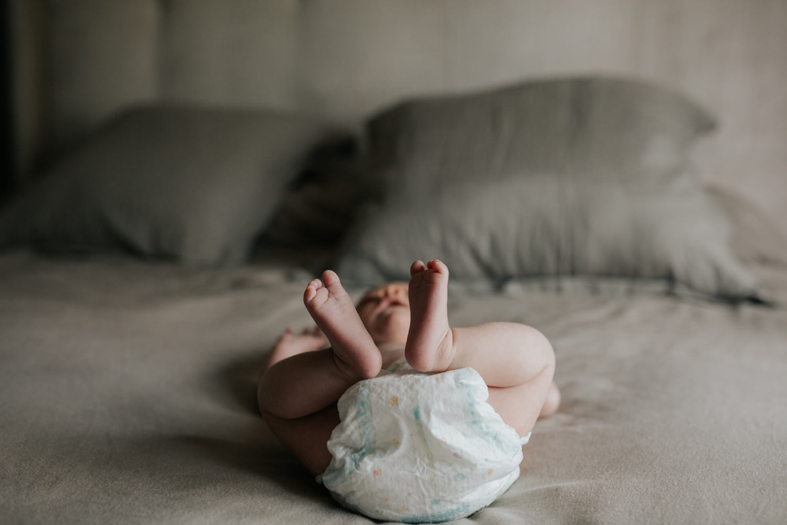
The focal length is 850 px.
The distance between the lens and the gray pillow @ (545, 189) is 4.4 feet.
